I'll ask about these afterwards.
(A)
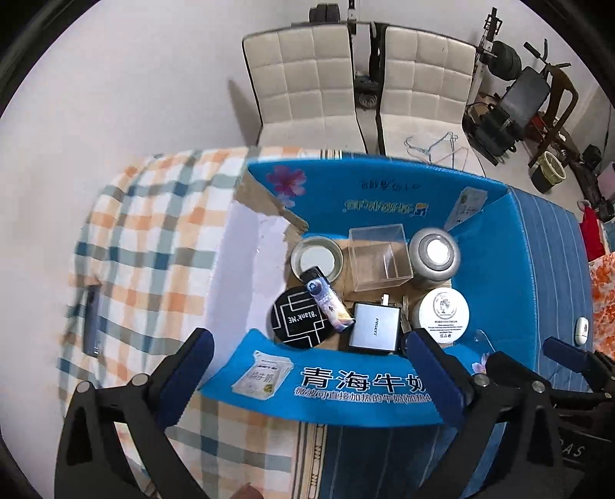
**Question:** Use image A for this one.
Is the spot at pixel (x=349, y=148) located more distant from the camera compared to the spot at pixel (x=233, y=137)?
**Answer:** no

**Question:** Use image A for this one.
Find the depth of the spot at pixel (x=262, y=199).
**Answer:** approx. 0.272 m

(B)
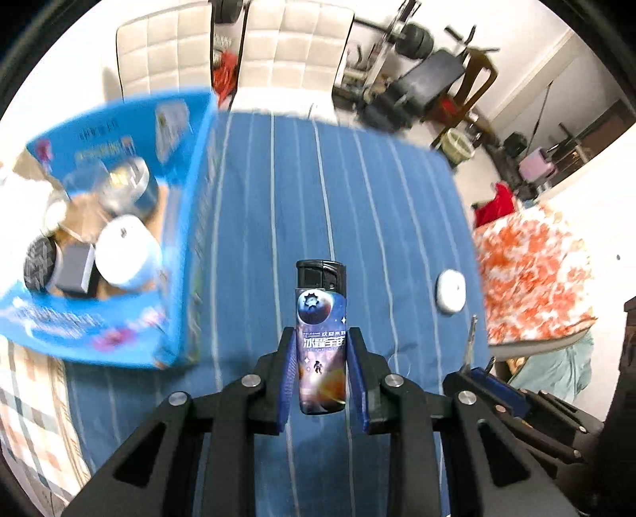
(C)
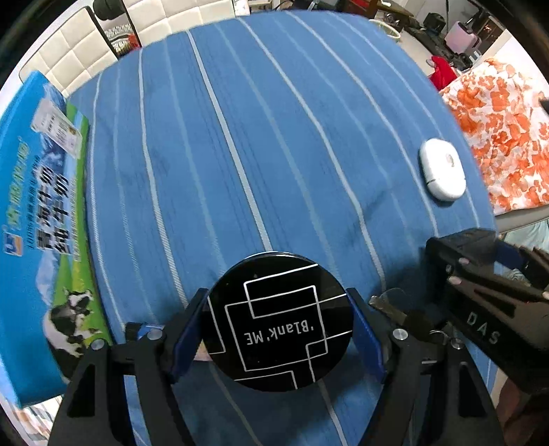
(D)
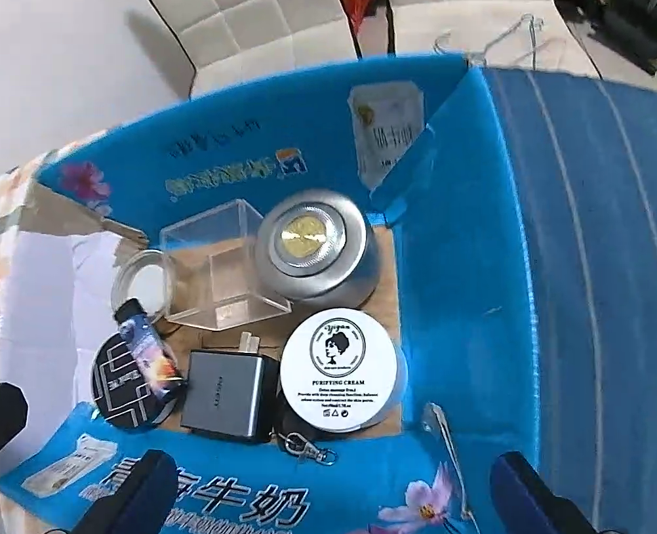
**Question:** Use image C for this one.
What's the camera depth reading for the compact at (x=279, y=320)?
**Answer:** approx. 0.091 m

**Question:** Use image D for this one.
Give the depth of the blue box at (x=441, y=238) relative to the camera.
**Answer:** approx. 0.205 m

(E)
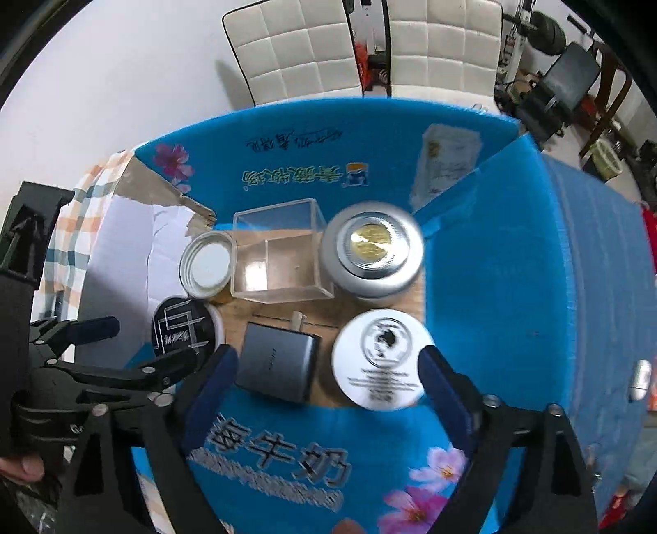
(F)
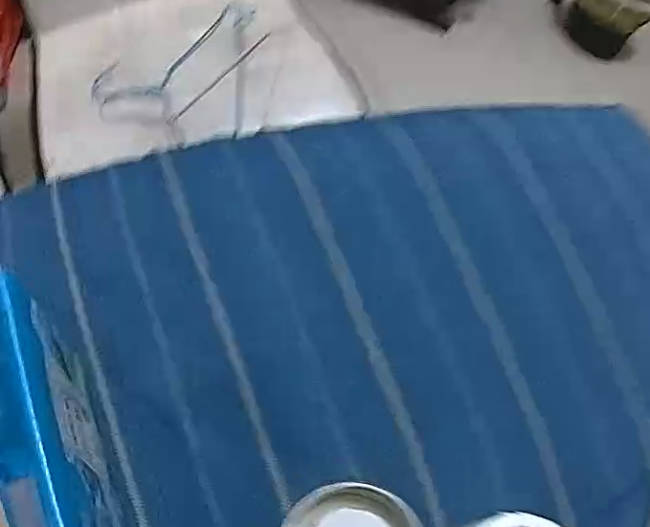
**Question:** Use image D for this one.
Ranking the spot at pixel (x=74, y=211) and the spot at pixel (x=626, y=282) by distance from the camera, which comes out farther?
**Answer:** the spot at pixel (x=74, y=211)

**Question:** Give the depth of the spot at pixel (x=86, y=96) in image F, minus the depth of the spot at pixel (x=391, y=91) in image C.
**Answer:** 0.570 m

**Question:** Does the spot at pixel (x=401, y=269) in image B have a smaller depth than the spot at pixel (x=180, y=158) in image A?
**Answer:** yes

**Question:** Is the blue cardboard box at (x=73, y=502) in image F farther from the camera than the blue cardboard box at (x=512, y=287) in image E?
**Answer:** yes

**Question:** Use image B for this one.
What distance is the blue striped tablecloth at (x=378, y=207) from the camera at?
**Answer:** approx. 0.330 m

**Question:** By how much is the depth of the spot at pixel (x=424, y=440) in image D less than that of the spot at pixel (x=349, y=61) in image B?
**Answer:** 1.215 m

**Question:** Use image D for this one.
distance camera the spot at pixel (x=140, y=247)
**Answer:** approx. 0.321 m

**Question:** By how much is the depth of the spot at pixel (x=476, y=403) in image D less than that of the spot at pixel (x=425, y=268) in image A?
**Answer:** 0.080 m

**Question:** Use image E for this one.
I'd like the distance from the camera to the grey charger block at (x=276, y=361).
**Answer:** approx. 0.170 m

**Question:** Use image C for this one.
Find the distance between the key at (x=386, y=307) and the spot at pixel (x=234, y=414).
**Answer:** approx. 0.138 m

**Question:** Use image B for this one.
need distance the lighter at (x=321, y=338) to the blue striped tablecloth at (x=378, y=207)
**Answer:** approx. 0.263 m

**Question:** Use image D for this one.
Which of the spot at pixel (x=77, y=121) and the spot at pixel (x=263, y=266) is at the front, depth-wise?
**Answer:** the spot at pixel (x=263, y=266)

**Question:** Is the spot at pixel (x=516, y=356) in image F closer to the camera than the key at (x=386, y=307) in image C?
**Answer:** no

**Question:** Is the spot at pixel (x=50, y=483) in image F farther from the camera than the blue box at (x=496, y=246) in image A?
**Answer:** no

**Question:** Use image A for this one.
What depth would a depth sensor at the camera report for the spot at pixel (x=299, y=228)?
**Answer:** approx. 0.314 m

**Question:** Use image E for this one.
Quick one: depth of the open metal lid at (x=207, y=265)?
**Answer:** approx. 0.203 m

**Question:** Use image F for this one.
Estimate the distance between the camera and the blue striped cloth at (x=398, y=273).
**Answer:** approx. 0.306 m

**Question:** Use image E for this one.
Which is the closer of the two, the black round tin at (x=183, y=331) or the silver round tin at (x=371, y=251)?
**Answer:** the silver round tin

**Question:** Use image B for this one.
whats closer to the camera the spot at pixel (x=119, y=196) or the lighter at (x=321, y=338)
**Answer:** the lighter at (x=321, y=338)

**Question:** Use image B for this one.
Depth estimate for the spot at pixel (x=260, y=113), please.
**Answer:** approx. 0.331 m

